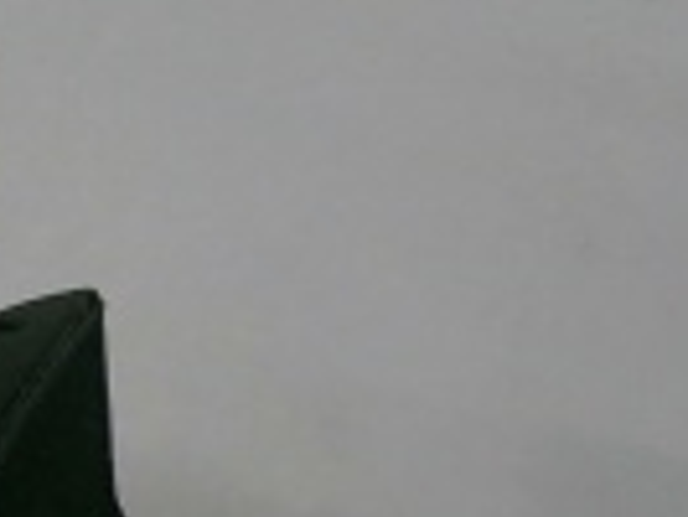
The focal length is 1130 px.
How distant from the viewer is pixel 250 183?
0.188m

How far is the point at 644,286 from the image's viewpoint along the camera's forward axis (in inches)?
6.65

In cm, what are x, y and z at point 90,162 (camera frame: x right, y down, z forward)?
(-4.3, -1.6, 19.3)

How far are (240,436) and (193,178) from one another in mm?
55

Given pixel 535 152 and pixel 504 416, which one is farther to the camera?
pixel 535 152

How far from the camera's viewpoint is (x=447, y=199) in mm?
184

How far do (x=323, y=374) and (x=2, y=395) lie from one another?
83 millimetres

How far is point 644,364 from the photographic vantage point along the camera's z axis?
15.8 cm

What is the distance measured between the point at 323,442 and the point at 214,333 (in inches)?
1.00

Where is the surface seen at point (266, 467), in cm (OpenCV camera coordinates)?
(-1.0, 2.8, 14.6)

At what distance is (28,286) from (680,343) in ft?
0.319

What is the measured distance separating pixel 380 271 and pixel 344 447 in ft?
0.111

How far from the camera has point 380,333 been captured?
0.535 ft

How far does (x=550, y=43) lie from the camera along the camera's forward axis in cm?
21.6

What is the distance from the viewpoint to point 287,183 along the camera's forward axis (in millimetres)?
188

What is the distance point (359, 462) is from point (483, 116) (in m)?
0.077

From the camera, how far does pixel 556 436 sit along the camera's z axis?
14.9cm

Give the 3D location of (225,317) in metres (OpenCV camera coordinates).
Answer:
(-0.017, 0.009, 0.166)

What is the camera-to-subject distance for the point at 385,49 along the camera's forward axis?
0.215 meters
